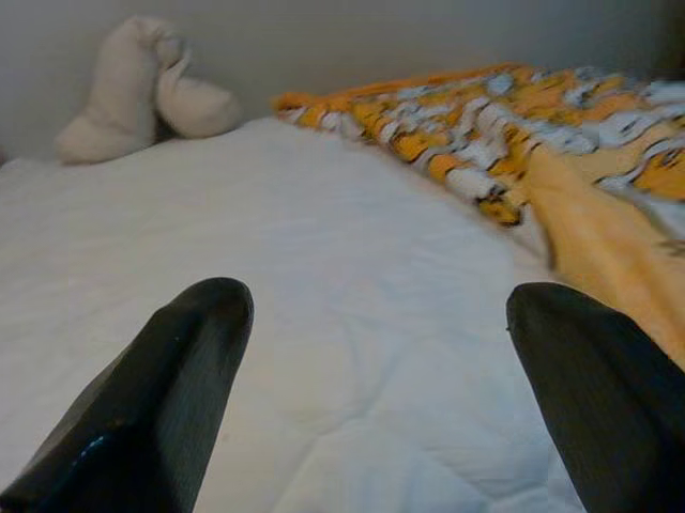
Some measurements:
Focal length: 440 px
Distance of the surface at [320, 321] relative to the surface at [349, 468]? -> 0.143 m.
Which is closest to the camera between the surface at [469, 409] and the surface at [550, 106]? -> The surface at [469, 409].
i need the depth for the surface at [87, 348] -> 0.409 m.
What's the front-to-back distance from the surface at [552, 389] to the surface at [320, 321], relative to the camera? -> 0.315 m.
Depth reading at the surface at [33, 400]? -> 0.358 m.
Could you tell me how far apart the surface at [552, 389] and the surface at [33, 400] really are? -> 0.415 m.
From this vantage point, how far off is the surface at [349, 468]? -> 0.284 m.
